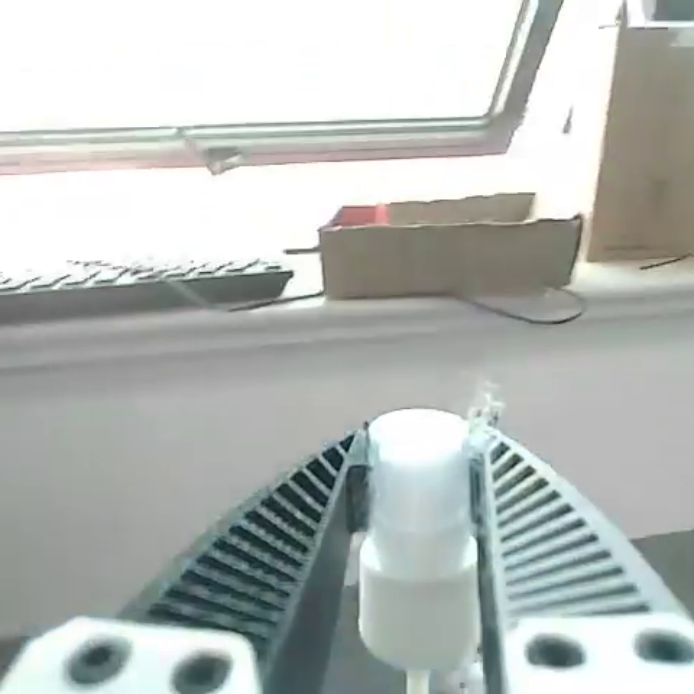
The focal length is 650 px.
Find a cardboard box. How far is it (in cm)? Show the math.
Position in the image: (472, 246)
Opposite edges: (321, 251), (578, 241)
Size in pixels = √((578 − 321)² + (251 − 241)²) = 257 px
Physical size ≈ 19.4 cm
Distance from the camera = focal length × physical size ÷ size in pixels = 650 × 19.4 ÷ 257 = 49.1 cm
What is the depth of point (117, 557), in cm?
52.5
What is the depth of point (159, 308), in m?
0.47
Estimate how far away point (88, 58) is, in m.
0.67
